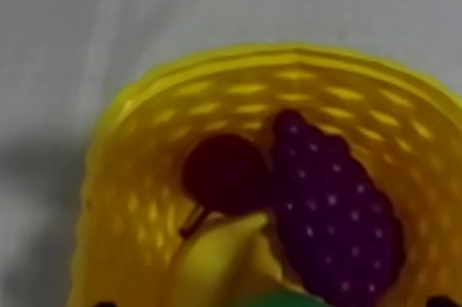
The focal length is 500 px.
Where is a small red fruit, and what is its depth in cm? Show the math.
Position in the image: (223, 170)
Endpoints: (186, 191), (265, 161)
Span in the image = √((265 − 186)² + (191 − 161)²) = 85 px
Physical span ≈ 5.3 cm
Depth = focal length × physical span / span in the image = 500 × 5.3 / 85 = 31.2 cm
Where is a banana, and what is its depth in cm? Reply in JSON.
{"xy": [203, 272], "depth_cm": 31.1}
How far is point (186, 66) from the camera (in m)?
0.26
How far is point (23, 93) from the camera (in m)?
0.37
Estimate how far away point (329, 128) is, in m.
0.30
